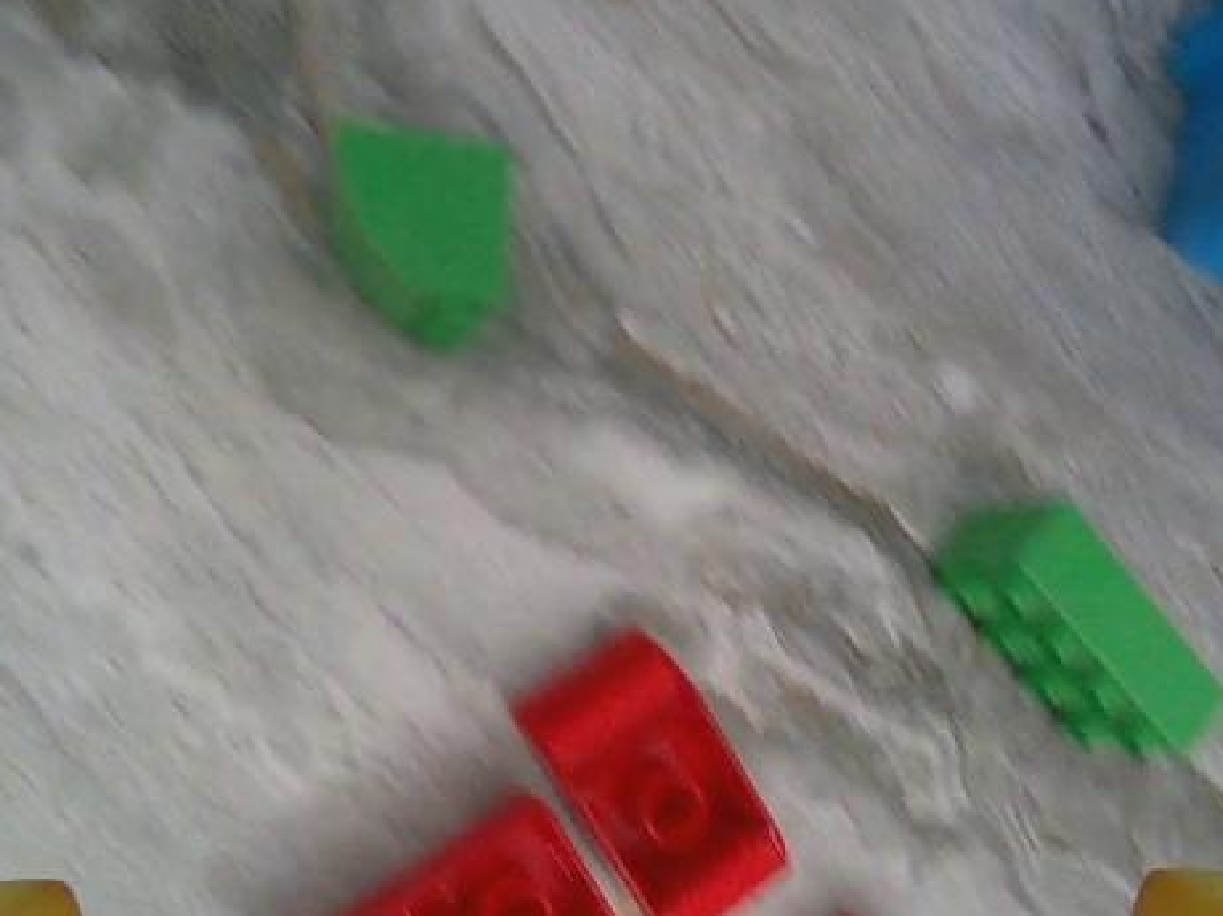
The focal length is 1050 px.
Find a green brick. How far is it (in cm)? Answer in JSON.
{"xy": [1078, 622], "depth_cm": 22.1}
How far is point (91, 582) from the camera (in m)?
0.193
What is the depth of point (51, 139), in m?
0.193
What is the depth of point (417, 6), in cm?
21.4
